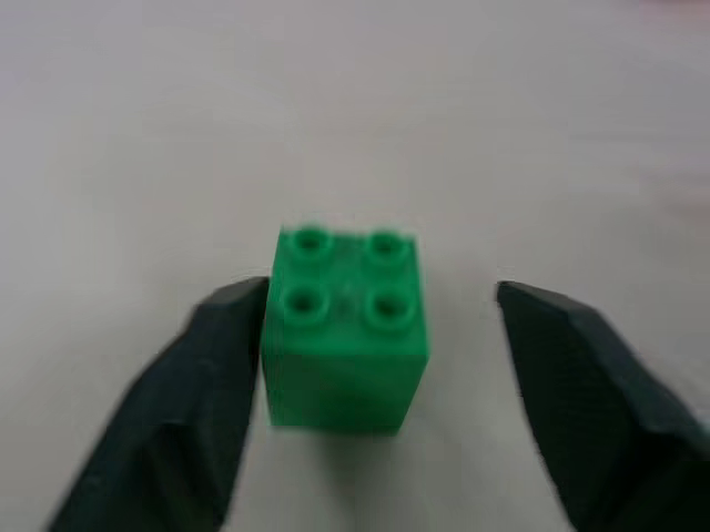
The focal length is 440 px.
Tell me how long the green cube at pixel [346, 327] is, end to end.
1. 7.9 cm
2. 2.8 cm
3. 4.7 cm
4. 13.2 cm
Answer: 3
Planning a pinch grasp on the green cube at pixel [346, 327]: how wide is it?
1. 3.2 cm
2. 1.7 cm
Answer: 1
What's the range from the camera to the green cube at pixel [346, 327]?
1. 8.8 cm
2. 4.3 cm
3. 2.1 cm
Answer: 1
